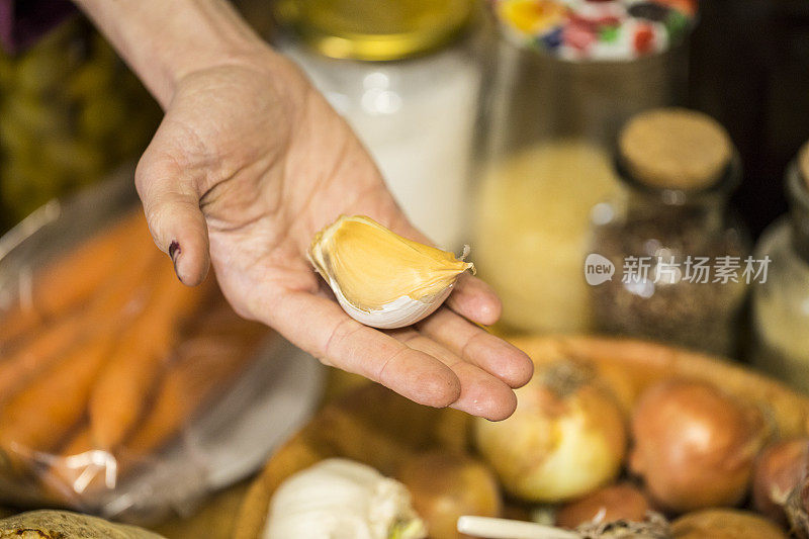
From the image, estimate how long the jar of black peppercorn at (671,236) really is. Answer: approximately 112 millimetres
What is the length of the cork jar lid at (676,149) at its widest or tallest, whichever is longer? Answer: approximately 55 millimetres
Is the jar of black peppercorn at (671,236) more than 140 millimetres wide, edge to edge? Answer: nope
